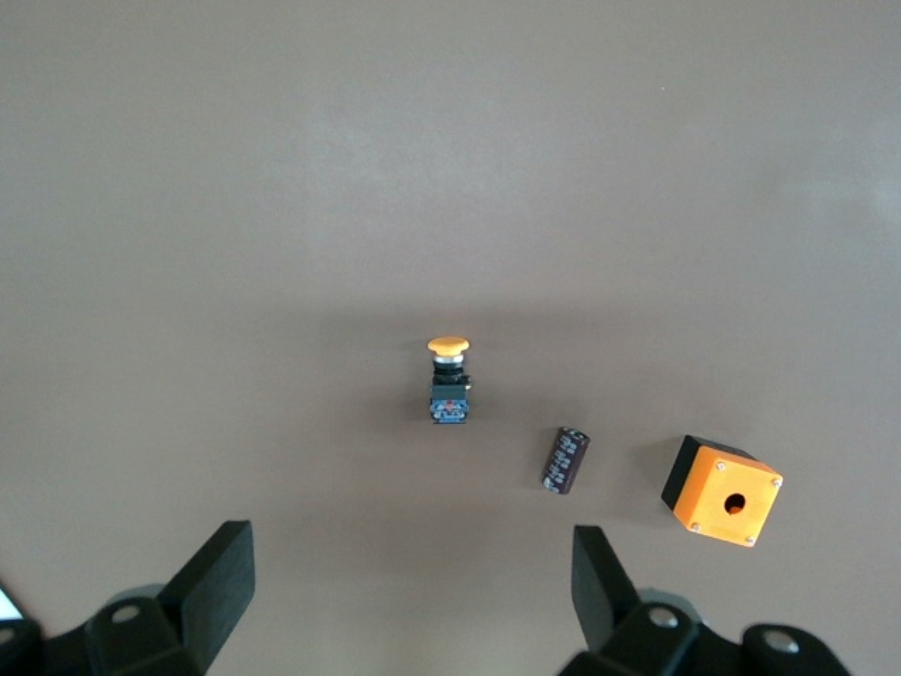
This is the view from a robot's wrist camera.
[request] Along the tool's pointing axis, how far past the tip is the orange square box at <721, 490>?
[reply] 335 mm
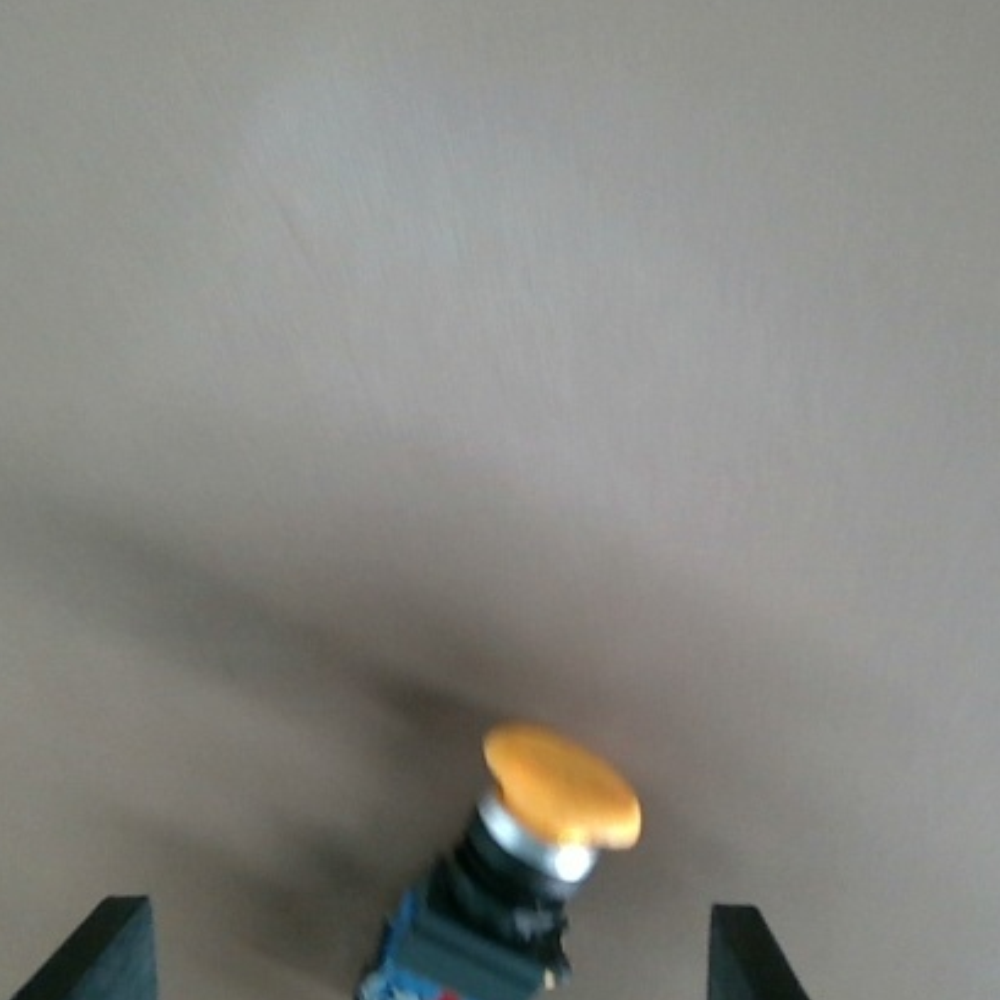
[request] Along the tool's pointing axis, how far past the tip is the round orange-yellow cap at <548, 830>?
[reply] 42 mm
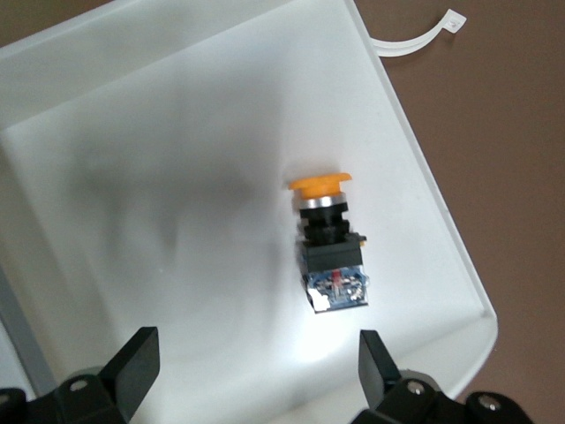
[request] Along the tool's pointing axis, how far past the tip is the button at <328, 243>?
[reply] 45 mm
